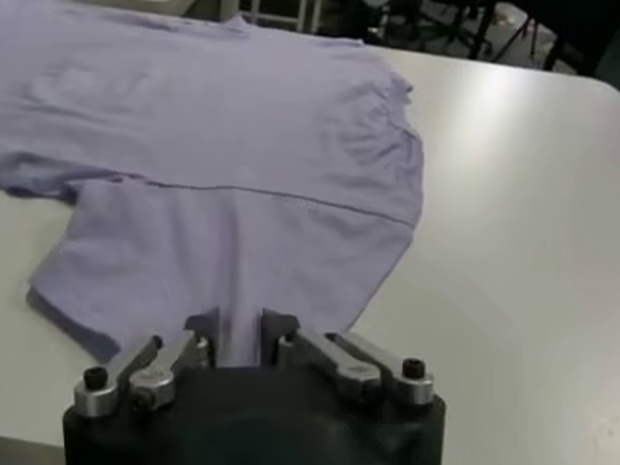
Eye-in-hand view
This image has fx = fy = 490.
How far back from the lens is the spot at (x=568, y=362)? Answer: Maybe 30.1 cm.
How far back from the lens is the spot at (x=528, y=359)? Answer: Maybe 29.8 cm.
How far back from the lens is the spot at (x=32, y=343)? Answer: Maybe 23.9 cm.
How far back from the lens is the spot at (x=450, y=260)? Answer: Maybe 35.7 cm.
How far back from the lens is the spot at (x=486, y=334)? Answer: Maybe 30.7 cm.
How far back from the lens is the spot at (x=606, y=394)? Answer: Maybe 28.8 cm.
